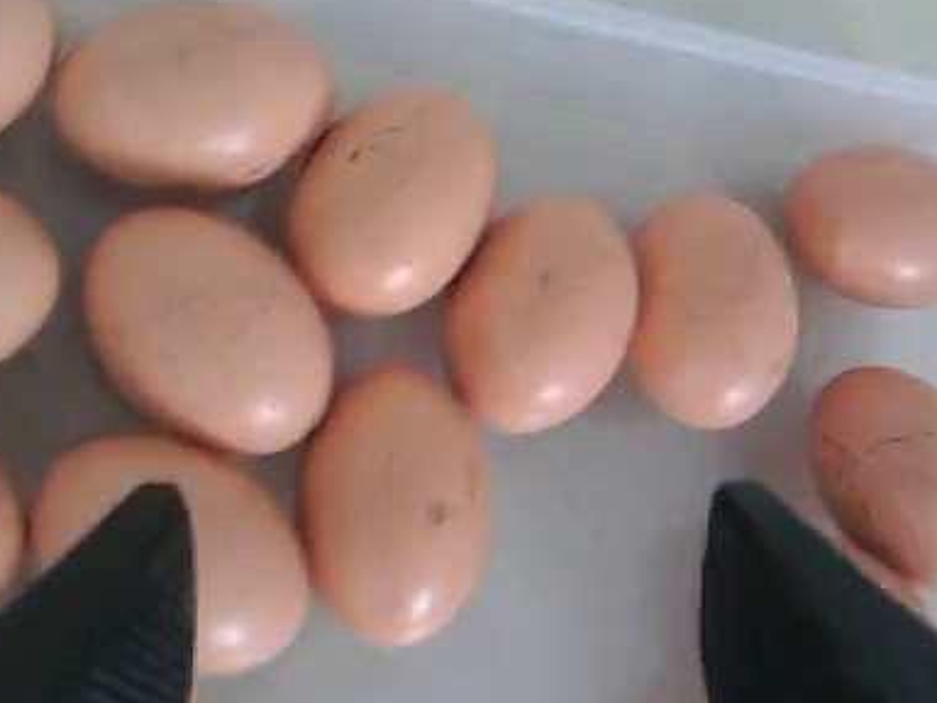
The axial distance from the jaws to the neighbour at (240, 543) is 8.8cm.
The left/right gap between the gripper fingers and the neighbour at (240, 543) measures 4.0cm to the left.
